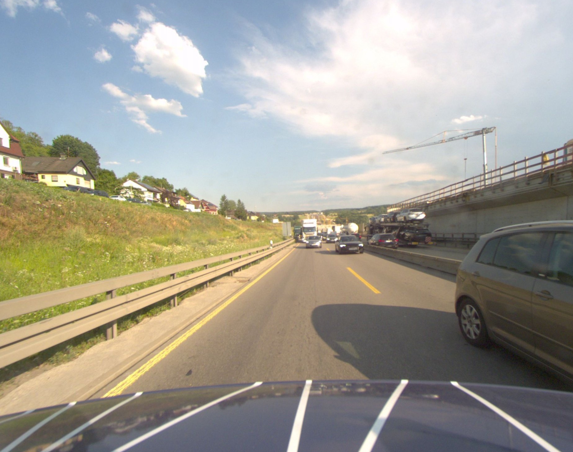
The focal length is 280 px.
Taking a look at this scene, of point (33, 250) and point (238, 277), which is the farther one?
point (33, 250)

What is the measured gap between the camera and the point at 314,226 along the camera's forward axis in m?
47.7

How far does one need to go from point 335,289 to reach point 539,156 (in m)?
19.2

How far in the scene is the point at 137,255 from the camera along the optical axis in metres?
18.0

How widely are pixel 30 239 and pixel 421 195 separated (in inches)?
1544

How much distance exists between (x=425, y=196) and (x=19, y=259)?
38.7 meters

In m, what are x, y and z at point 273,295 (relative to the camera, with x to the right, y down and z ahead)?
(-0.31, 2.00, 8.02)

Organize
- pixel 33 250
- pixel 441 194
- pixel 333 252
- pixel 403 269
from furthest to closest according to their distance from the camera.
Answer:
pixel 441 194, pixel 333 252, pixel 33 250, pixel 403 269

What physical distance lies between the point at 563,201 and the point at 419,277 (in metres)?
15.7

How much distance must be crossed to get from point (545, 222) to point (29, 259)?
29568 millimetres

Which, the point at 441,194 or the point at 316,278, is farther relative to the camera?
the point at 441,194

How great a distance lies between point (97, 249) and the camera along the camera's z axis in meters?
16.6

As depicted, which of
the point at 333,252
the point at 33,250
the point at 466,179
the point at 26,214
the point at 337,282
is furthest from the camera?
the point at 466,179

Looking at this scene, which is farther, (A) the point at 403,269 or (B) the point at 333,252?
(B) the point at 333,252

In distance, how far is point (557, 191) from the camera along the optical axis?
16.8 metres

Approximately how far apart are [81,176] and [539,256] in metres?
78.3

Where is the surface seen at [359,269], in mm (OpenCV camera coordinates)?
(3492, 2045, 12925)

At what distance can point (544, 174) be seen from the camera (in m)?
17.3

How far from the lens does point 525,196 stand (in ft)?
63.6

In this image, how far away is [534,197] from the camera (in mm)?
18883

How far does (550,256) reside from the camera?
253 centimetres

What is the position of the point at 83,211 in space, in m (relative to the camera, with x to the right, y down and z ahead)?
(-15.96, -1.03, 24.05)

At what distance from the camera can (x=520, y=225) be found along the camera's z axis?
68.7ft
